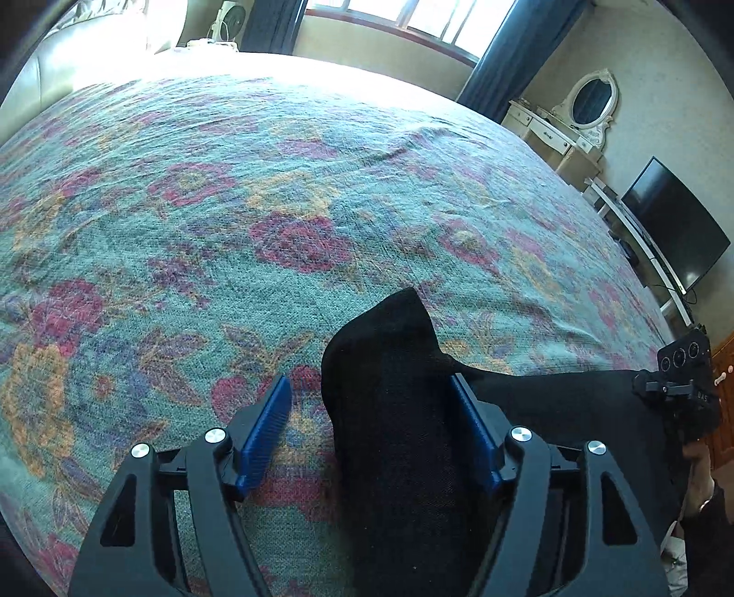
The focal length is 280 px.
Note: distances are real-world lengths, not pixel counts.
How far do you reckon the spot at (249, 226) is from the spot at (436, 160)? Roughly 30.4 cm in a straight line.
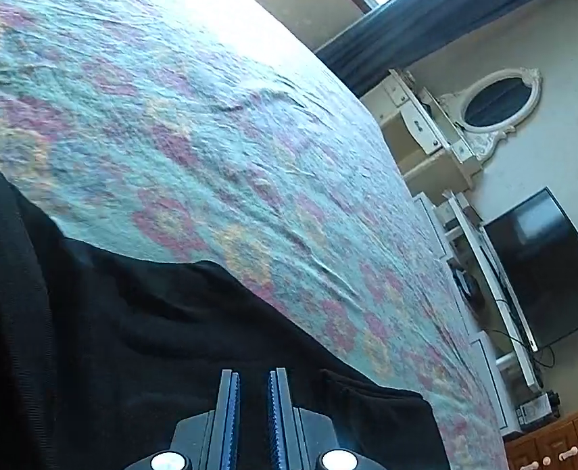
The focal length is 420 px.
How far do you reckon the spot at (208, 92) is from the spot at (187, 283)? Roughly 40.3 cm in a straight line.
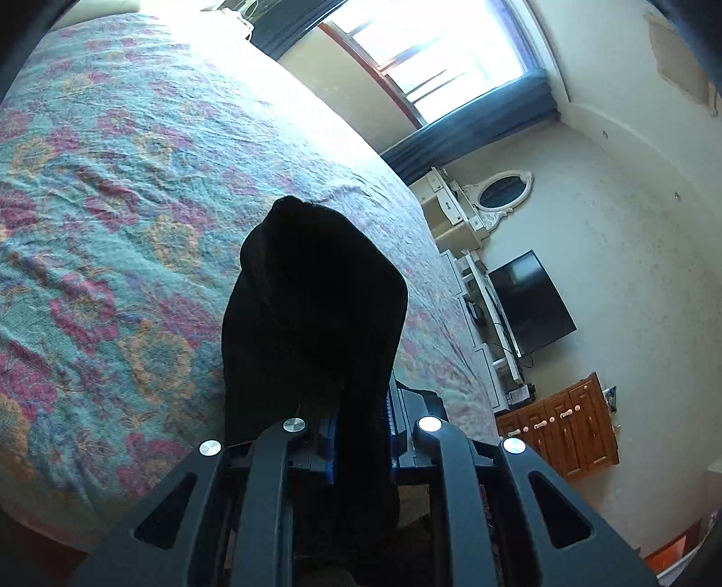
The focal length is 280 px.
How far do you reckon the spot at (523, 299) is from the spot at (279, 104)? Roughly 219.3 cm in a straight line.
